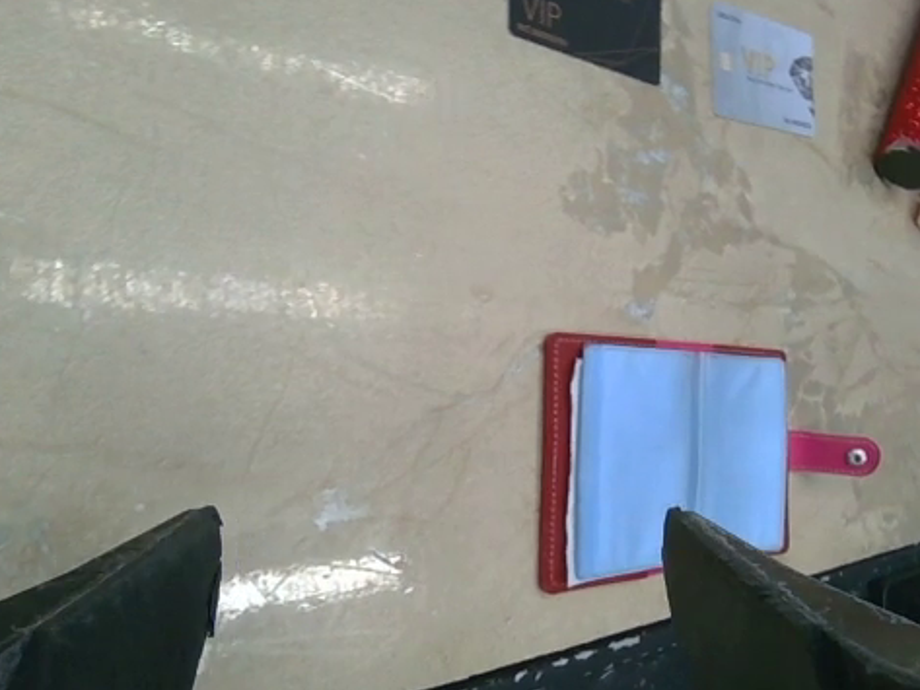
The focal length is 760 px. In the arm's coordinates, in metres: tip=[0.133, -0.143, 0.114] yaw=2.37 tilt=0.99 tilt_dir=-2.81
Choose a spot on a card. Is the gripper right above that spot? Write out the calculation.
Card: at (761, 55)
Spot straight below the gripper: (259, 480)
Offset right in the image ≈ 0.252 m
Offset up in the image ≈ 0.198 m
Image right, in the arm's axes = (cos(yaw), sin(yaw)) = (cos(2.37), sin(2.37)) = (-0.717, 0.697)
Image up, in the arm's axes = (-sin(yaw), cos(yaw)) = (-0.697, -0.717)
Move = offset right × image right + offset up × image up = 0.252 × (-0.717, 0.697) + 0.198 × (-0.697, -0.717) = (-0.319, 0.034) m
Goal = tip + move = (0.133, -0.143) + (-0.319, 0.034) = (-0.186, -0.109) m
Distance to move = √((-0.319)² + 0.034²) = 0.321 m
Lined up (within 0.02 m)? 0.321 ≥ 0.02, so no
